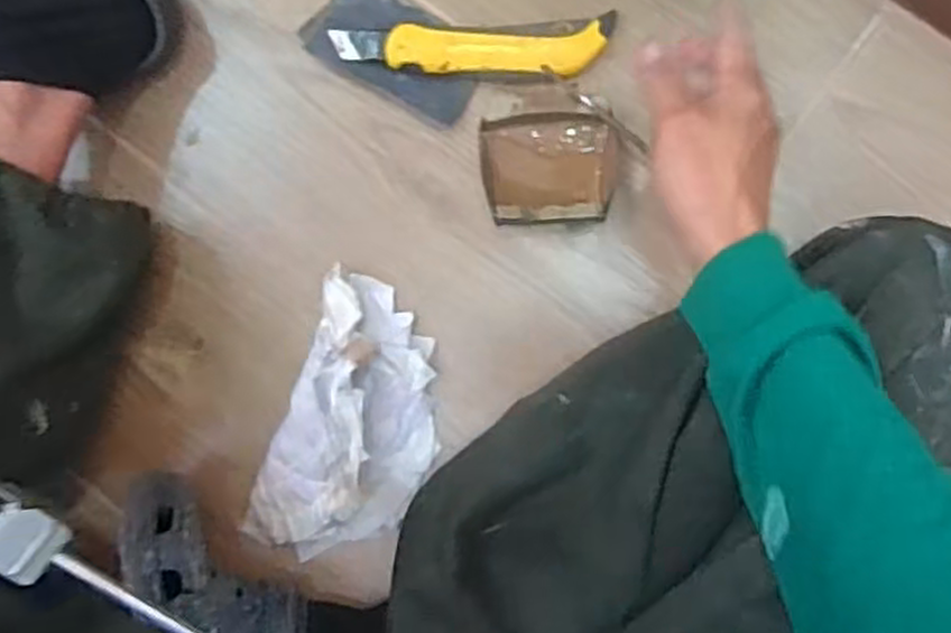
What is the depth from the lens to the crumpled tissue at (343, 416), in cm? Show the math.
Edge pixels: (390, 285), (296, 559)
Real size across the line of sight ≈ 18.5 cm
Size in the image = √((390 − 296)² + (559 − 285)²) = 290 px
Focal length ≈ 870 px
Distance from the camera = focal length × real size / size in the image = 870 × 18.5 / 290 = 55.5 cm
